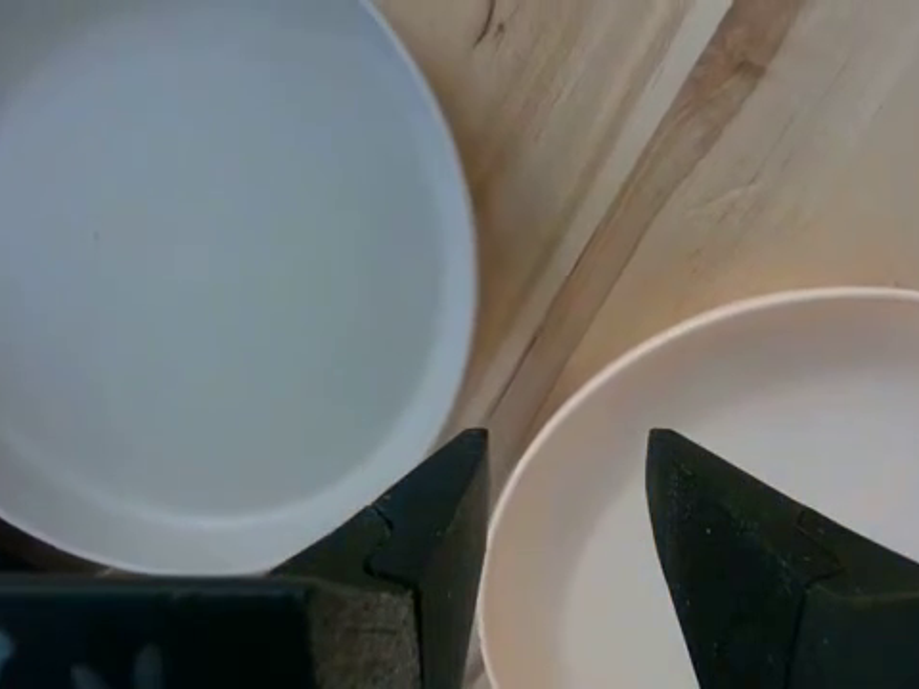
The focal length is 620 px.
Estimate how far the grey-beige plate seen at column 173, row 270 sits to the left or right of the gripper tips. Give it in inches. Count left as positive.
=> 4.4
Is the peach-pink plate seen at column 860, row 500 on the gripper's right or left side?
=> right
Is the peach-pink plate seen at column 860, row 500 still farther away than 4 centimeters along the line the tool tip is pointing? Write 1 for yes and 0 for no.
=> 1
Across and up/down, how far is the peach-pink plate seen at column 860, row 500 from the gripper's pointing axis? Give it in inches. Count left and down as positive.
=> (-3.4, 1.8)
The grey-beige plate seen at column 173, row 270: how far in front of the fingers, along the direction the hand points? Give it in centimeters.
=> 8.1
